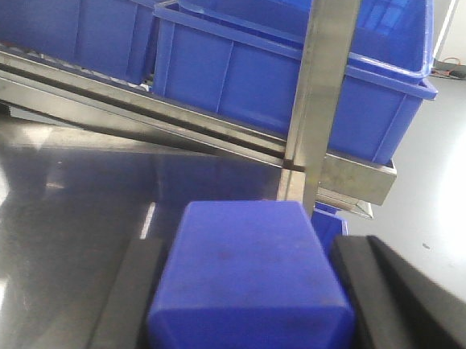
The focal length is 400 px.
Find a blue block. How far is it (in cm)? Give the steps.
Position in the image: (249, 291)
Edge pixels: (161, 281), (338, 281)
Apparent size = 338 - 161 = 177 px
Real size ~ 3.8 cm
Depth = focal length * real size / apparent size = 400 * 3.8 / 177 = 8.6 cm
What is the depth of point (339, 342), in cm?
7.8
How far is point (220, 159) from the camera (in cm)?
63.6
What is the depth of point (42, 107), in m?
0.668
